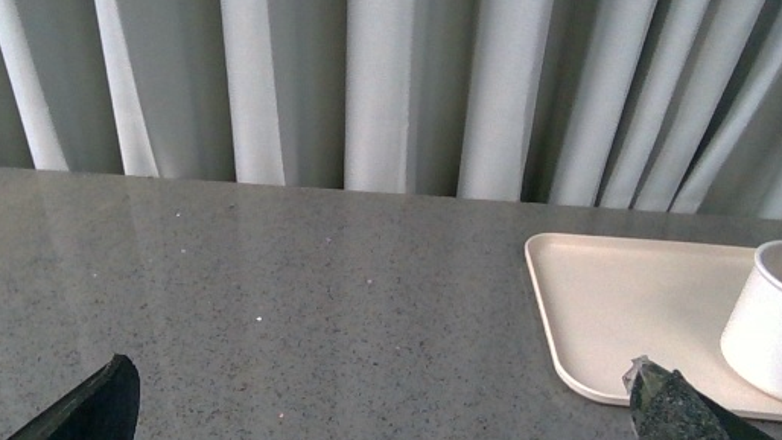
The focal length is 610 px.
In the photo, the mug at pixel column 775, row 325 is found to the right of the gripper.
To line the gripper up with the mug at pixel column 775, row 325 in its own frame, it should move 28.6 cm to the right and 16.9 cm down.
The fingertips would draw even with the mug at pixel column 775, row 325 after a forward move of 23.8 cm.
